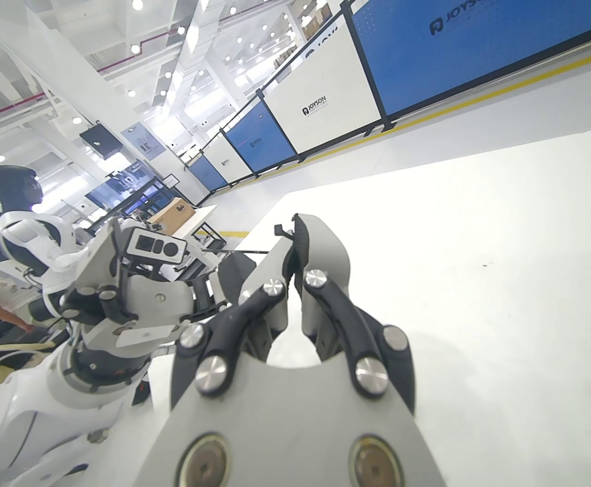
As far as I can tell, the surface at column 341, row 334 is 0.07 m from the camera.
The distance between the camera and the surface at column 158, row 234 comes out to 0.25 m.
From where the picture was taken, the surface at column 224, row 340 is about 0.06 m away.
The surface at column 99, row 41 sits 3.41 m from the camera.
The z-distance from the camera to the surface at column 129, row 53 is 3.69 m.
